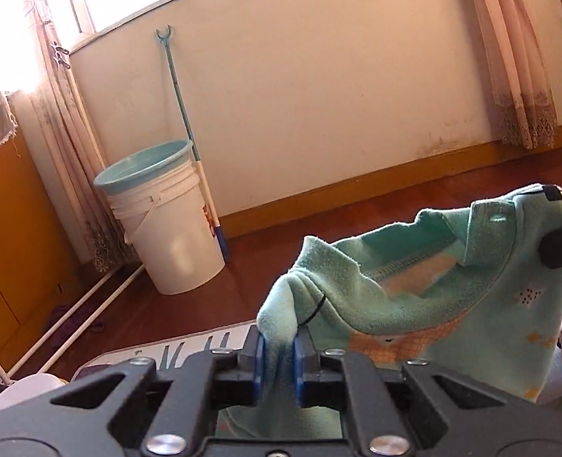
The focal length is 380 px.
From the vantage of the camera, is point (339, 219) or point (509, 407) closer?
point (509, 407)

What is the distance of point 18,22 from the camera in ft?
3.562

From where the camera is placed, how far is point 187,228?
4.017ft

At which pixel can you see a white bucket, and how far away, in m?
[166, 224], 1.182 m

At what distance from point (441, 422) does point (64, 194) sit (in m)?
1.758

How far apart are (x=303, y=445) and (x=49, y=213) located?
1.798m

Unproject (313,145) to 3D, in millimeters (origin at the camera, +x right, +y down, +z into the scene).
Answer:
(127, -322, 1436)

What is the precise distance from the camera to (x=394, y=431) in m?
0.061

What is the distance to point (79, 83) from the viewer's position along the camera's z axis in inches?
53.32

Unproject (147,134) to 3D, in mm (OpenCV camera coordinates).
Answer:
(-538, -384, 1427)

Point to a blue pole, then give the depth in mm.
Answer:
(176,88), 1339 mm

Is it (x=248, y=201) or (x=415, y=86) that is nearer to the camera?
(x=415, y=86)

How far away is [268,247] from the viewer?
4.497 ft

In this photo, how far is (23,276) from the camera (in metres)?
1.242

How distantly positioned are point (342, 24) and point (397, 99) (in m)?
0.361

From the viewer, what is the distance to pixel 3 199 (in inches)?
48.00

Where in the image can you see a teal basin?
[145, 163]

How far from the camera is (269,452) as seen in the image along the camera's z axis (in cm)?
5.7

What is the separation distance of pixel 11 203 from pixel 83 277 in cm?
50.0

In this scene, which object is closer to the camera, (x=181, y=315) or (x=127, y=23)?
(x=181, y=315)

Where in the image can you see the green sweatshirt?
(468, 326)
